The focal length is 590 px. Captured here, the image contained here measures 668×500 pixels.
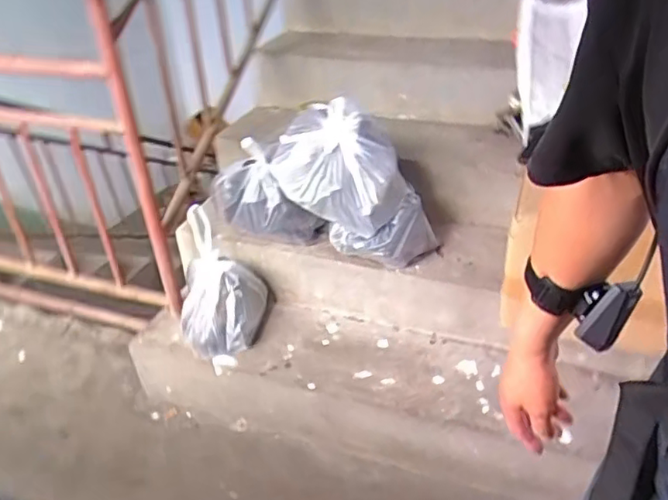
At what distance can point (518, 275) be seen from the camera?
1172 millimetres

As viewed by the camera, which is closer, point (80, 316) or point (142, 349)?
point (142, 349)

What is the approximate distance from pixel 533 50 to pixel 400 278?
75.5 centimetres

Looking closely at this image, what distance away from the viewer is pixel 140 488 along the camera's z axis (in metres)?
1.418

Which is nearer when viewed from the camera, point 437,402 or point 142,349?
point 437,402

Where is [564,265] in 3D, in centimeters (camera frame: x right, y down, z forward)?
(21.2, 1.4, 54.4)

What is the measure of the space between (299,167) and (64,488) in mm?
946

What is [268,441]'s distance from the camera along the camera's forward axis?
1.508m

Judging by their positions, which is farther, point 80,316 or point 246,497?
point 80,316

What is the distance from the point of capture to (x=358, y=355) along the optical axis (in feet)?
4.957

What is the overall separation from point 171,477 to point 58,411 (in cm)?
40.1

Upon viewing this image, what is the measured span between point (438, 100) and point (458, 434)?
3.617ft

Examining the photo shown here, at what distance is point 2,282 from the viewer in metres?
1.971

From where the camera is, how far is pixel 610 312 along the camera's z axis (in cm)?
55.5

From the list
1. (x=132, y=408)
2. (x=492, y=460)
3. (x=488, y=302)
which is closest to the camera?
(x=492, y=460)

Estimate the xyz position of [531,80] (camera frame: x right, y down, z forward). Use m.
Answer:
(0.553, -0.475, 1.650)

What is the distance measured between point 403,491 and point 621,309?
3.151 feet

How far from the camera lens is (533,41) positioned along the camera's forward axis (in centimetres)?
163.9

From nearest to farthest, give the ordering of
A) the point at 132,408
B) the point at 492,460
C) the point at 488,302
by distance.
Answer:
the point at 492,460 → the point at 488,302 → the point at 132,408

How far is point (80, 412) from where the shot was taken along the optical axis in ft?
5.305

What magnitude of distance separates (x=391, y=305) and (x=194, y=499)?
0.666 meters

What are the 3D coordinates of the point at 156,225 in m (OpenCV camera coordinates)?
(-0.496, -0.068, 1.646)

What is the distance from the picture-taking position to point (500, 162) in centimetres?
161.2
